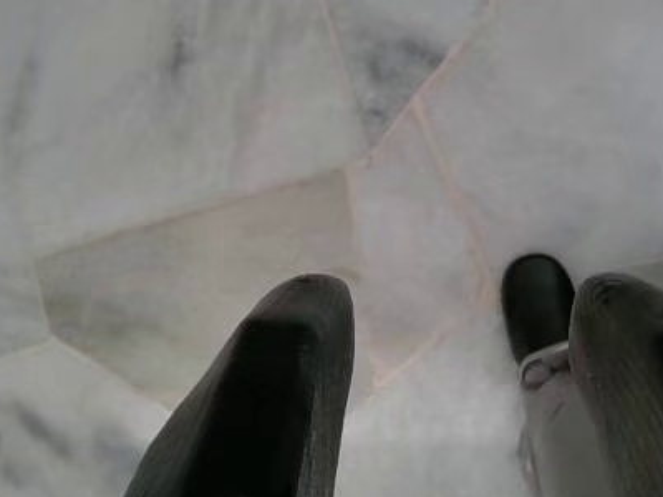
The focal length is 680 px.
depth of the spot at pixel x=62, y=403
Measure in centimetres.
75.6 cm
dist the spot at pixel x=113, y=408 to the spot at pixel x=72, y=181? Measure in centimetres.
24.4 cm
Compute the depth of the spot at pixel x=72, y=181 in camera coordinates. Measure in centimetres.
74.5 cm
